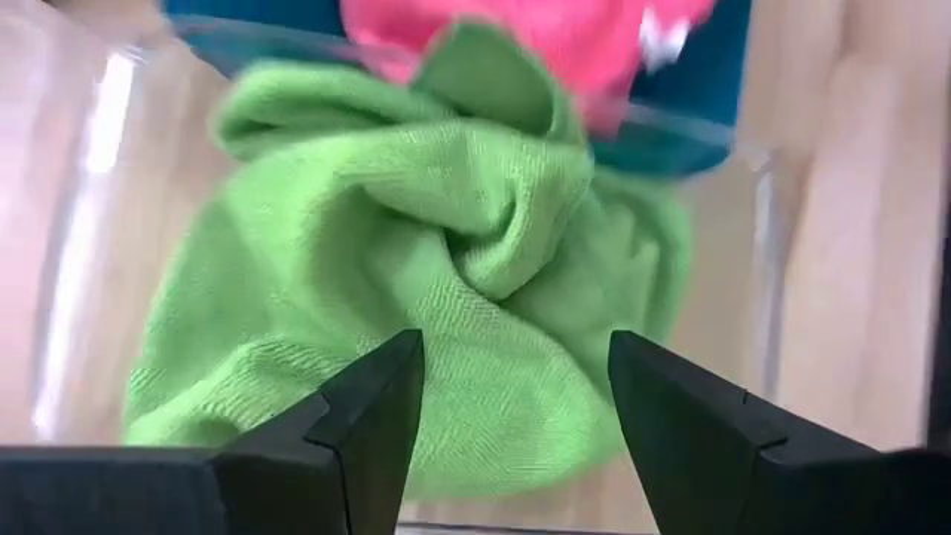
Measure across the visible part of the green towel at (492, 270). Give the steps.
True size ≈ 17.7 cm
Edges: (203, 214), (677, 306)
Size in pixels = √((677 - 203)² + (306 - 214)²) = 483 px
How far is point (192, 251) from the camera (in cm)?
15.8
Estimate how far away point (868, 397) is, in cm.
30.6
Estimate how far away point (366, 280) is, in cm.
15.4
